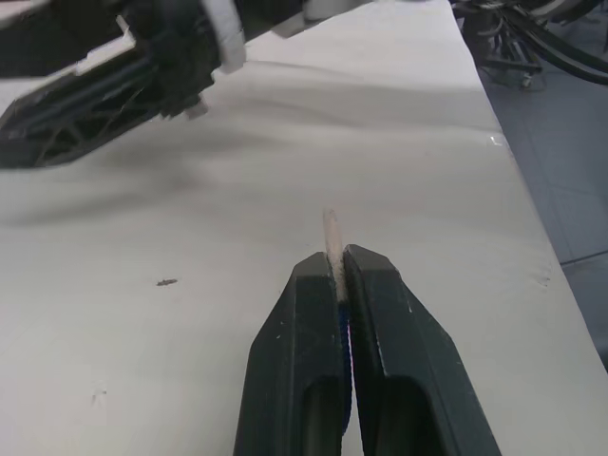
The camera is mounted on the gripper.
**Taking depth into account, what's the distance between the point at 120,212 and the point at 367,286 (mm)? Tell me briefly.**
That's roughly 131 mm.

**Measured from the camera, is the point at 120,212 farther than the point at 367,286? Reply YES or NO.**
YES

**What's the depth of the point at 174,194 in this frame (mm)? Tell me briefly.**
174 mm, roughly.

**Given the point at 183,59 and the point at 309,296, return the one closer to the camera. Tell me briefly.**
The point at 309,296 is in front.

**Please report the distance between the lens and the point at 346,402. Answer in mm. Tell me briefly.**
I'd estimate 64 mm.

